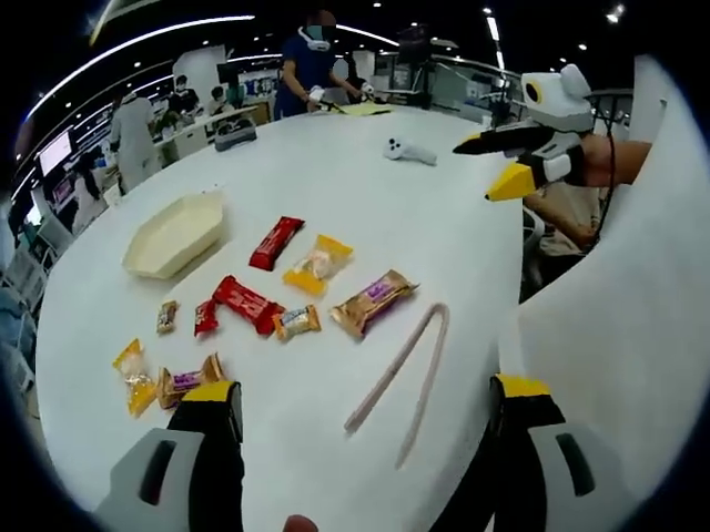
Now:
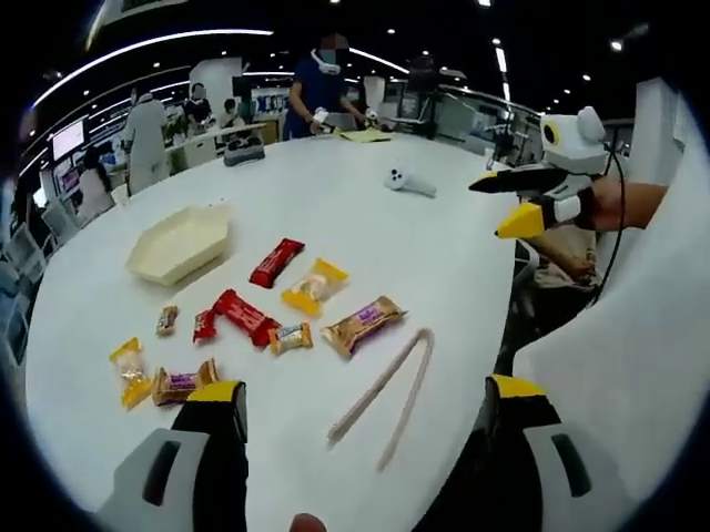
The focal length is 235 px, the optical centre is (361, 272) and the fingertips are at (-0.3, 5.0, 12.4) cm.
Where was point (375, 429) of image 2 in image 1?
[393, 416]
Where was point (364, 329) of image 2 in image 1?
[375, 307]
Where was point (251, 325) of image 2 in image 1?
[253, 312]
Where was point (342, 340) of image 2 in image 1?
[351, 320]
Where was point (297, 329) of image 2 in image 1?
[303, 312]
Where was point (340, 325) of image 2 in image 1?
[348, 304]
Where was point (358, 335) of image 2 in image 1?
[369, 314]
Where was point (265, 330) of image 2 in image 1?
[269, 316]
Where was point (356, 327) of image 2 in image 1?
[366, 305]
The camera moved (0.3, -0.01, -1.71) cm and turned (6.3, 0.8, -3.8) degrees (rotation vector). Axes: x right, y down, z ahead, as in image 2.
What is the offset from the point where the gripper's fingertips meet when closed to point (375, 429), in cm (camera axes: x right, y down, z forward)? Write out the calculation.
In image 1: (393, 416)
Lens distortion: too large to triangulate
Estimated depth: about 16.0 cm
Right of the camera: about 1.2 cm
Down from the camera: about 12.8 cm
From the fingertips = (right, down, depth) - fingertips = (1.2, 12.8, 16.0) - (-0.3, 5.0, 12.4) = (1.5, 7.8, 3.6) cm
Between the fingers? no
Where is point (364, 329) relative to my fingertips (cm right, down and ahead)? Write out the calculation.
In image 1: (375, 307)
Lens distortion: small
With the camera's turn undone = (375, 307) rotated by (-6.3, -0.8, 3.8) degrees = (369, 335)
Shift in y = 335 - 329 = 6 px, too small to triangulate
Estimated depth: about 22.1 cm
Right of the camera = (x - centre x) * depth / focal length = (364 - 361) * 22.1 / 235 = 0.3 cm
Down from the camera = (y - centre y) * depth / focal length = (329 - 272) * 22.1 / 235 = 5.4 cm
From the fingertips = (right, down, depth) - fingertips = (0.3, 5.4, 22.1) - (-0.3, 5.0, 12.4) = (0.6, 0.4, 9.7) cm
Between the fingers? no
